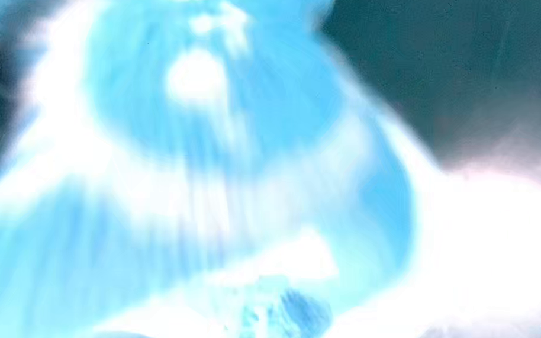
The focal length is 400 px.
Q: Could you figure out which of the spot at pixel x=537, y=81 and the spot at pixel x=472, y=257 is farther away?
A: spot at pixel x=472, y=257
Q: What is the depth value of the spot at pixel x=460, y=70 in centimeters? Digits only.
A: 10.0
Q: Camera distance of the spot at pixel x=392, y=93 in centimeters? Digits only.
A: 10.9
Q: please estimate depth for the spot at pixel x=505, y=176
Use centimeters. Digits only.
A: 10.4
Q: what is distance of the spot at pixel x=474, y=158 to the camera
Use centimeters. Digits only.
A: 10.6
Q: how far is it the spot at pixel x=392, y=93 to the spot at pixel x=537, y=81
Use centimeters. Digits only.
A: 3.4
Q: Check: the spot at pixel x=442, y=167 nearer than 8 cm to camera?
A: No.
